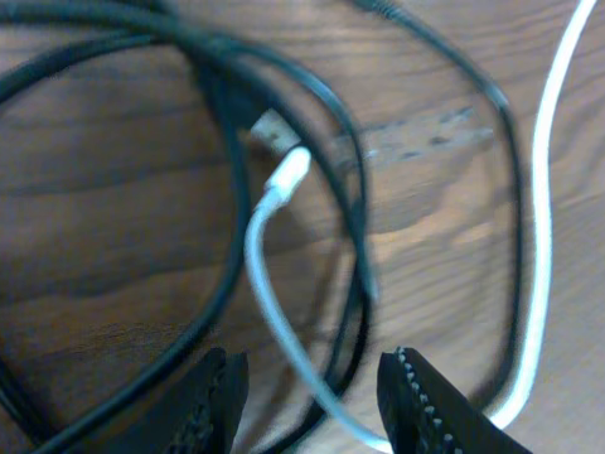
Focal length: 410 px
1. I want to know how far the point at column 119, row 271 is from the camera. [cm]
10.5 cm.
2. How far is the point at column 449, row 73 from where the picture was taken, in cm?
That's 17.4 cm.
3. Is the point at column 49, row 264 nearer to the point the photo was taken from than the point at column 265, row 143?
yes
